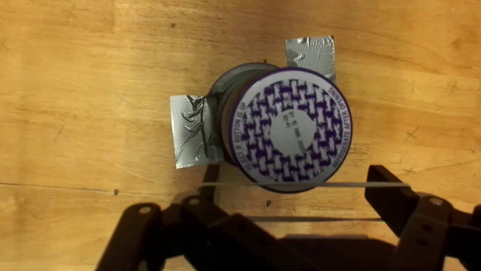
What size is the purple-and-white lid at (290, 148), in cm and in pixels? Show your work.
Actual size ≈ 6.3 cm
Endpoints: (290, 67), (290, 192)
Apparent size = 192 − 67 = 125 px
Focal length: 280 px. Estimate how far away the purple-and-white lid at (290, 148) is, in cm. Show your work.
Distance = focal length × actual size / apparent size = 280 × 6.3 / 125 = 14.1 cm
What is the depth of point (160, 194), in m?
0.282
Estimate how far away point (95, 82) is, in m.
0.262
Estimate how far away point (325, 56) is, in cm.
27.4
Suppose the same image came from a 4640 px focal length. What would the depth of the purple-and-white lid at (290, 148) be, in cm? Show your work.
Distance = focal length × actual size / apparent size = 4640 × 6.3 / 125 = 233.9 cm
